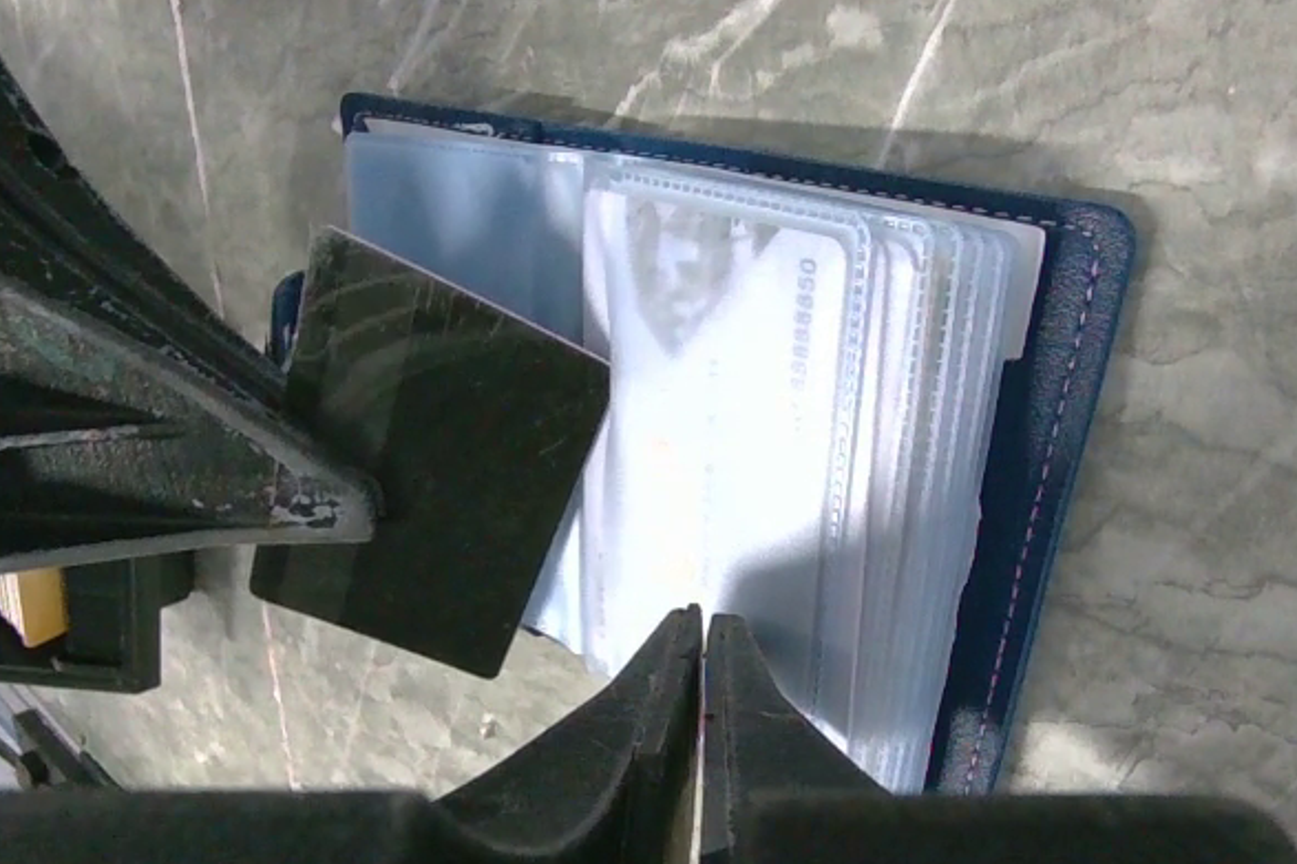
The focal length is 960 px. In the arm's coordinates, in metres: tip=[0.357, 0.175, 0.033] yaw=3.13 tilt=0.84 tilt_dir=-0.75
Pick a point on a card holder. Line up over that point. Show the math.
Card holder: pixel (1050, 378)
Where the gripper would land: (792, 585)
Error right in the picture ≈ 0.044 m
Error up in the picture ≈ 0.043 m
Picture right, in the arm's axes = (cos(yaw), sin(yaw)) = (cos(3.13), sin(3.13)) = (-1.000, 0.012)
Picture up, in the arm's axes = (-sin(yaw), cos(yaw)) = (-0.012, -1.000)
Move = error right * picture right + error up * picture up = 0.044 * (-1.000, 0.012) + 0.043 * (-0.012, -1.000) = (-0.045, -0.042) m
Target = tip + move = (0.357, 0.175) + (-0.045, -0.042) = (0.312, 0.133) m
Length of the move = sqrt((-0.045)^2 + (-0.042)^2) = 0.062 m
Lined up already (within 0.02 m)? 0.062 >= 0.02, so no
